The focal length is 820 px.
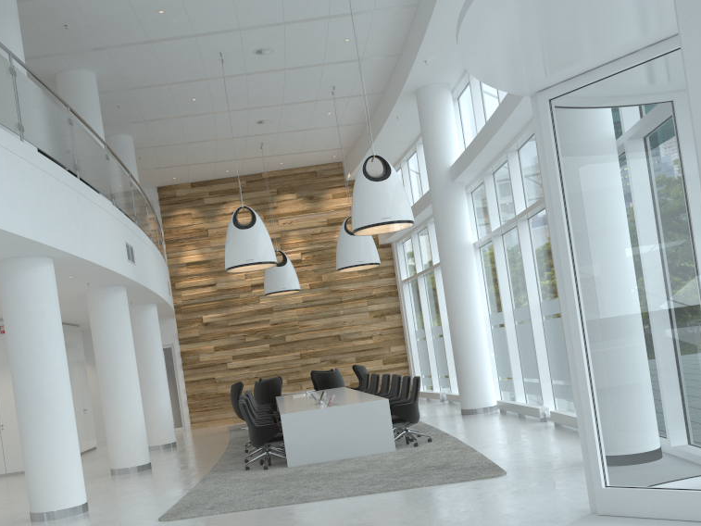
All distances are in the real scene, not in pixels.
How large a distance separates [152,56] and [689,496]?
36.5ft

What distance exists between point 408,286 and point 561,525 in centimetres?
1672

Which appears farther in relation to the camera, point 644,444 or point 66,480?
point 66,480

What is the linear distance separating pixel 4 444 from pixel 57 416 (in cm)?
731

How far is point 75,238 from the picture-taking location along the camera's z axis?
10.1 meters

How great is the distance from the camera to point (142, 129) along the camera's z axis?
1742cm

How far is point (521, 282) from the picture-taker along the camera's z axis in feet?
45.4

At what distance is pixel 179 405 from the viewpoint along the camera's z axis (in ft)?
72.4

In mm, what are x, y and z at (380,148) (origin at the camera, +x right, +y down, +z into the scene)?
(690, -2684, 19933)

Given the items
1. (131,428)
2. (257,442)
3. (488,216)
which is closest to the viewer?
(257,442)

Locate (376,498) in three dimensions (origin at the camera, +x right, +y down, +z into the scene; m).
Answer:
(0.25, 2.28, 7.78)

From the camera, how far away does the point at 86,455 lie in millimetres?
18074

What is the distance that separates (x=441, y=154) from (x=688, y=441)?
1061cm

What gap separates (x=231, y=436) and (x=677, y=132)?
1360 centimetres

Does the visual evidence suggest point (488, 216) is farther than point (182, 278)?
No

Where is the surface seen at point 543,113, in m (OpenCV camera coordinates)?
(1.40, -1.08, 6.21)

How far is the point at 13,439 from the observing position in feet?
51.3

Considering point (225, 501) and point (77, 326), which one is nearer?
point (225, 501)

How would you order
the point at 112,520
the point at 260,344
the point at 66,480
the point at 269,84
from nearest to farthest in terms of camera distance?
1. the point at 112,520
2. the point at 66,480
3. the point at 269,84
4. the point at 260,344

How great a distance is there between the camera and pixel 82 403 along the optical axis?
19.2 metres

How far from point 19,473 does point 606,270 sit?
13405 millimetres

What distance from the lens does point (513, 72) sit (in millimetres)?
5698

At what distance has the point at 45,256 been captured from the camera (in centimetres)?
971
